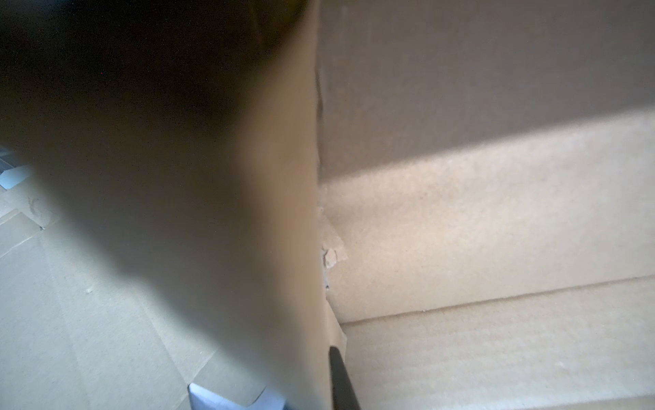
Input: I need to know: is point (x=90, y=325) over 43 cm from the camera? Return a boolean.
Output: False
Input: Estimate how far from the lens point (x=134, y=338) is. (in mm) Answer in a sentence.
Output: From where the picture was taken, point (x=134, y=338) is about 177 mm away.
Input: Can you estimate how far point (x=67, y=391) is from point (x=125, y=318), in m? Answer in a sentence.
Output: distance from point (x=125, y=318) to point (x=67, y=391) is roughly 0.052 m
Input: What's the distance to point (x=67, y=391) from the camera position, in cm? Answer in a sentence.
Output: The camera sees point (x=67, y=391) at a depth of 16.4 cm.
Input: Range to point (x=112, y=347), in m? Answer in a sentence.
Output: In this image, the depth of point (x=112, y=347) is roughly 0.176 m.
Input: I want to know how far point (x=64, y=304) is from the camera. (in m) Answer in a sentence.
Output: The camera is separated from point (x=64, y=304) by 0.204 m.
